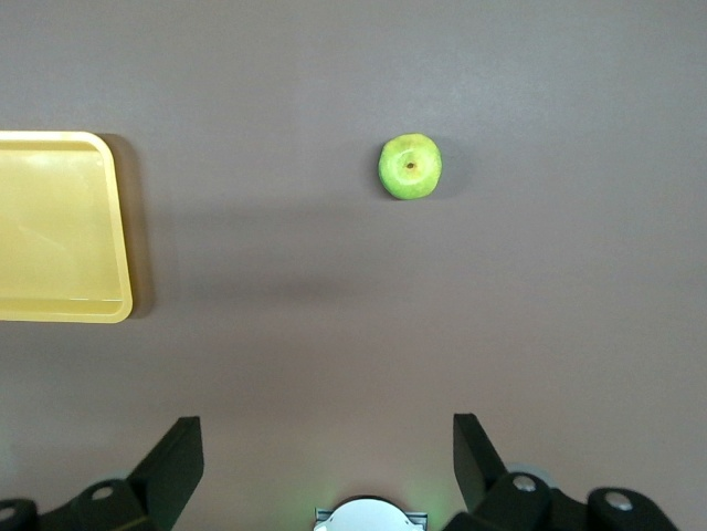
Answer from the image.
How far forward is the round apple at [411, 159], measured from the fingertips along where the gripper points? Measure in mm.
342 millimeters
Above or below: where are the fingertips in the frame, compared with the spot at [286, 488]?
above
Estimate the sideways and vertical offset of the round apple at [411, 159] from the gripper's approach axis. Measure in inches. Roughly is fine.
right by 3 inches, up by 6 inches
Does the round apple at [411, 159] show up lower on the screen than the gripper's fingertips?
no
